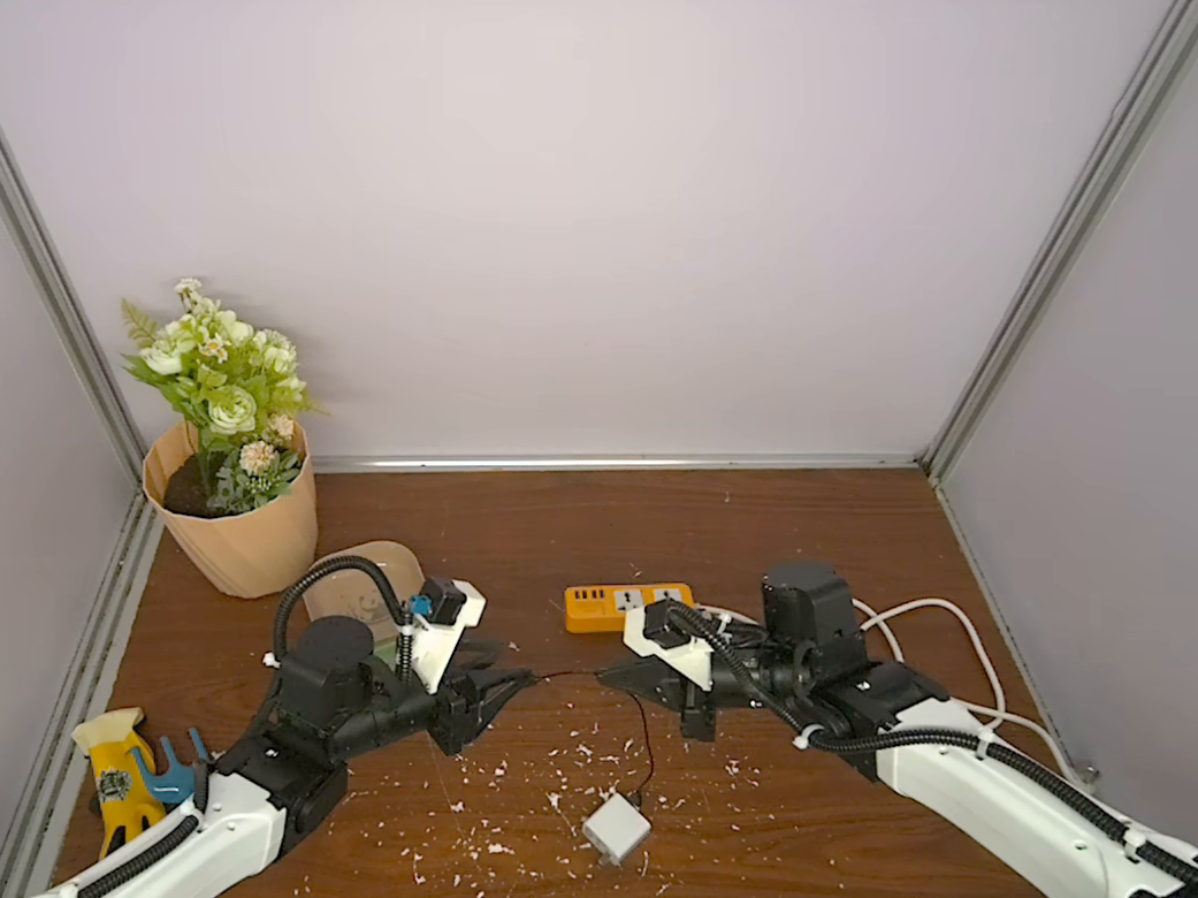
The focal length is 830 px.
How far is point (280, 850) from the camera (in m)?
0.600
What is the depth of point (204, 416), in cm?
90.6
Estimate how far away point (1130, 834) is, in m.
0.447
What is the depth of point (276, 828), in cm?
58.1
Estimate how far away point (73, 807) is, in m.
0.924
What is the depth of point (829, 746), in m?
0.616
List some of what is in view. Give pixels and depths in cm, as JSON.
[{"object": "white USB charger adapter", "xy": [617, 829], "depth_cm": 86.6}, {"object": "white power strip cord", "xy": [874, 622], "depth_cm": 104.8}, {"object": "peach flower pot", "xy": [268, 552], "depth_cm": 98.8}, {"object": "artificial green white flowers", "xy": [241, 393], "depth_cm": 92.7}]
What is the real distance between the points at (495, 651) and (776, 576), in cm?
26.1
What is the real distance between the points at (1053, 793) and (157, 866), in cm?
54.2
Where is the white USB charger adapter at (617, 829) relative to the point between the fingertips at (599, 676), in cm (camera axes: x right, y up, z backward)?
3.1, -17.5, -9.6
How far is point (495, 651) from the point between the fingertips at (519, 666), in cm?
2.6
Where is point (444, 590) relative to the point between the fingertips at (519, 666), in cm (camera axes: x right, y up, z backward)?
-6.4, 7.7, 10.1
